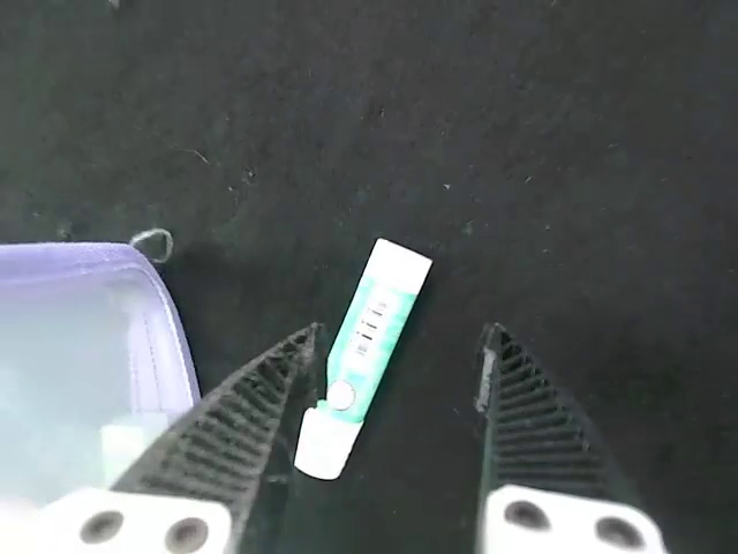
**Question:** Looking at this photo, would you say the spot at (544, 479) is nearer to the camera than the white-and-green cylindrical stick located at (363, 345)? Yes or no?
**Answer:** yes

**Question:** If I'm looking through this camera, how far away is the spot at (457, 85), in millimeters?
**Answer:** 184 mm.

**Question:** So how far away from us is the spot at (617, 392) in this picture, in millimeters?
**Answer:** 181 mm.

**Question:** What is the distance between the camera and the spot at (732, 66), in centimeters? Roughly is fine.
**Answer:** Maybe 17 cm.

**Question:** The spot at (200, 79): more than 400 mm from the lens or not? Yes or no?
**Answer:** no

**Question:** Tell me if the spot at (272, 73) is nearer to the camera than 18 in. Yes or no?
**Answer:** yes

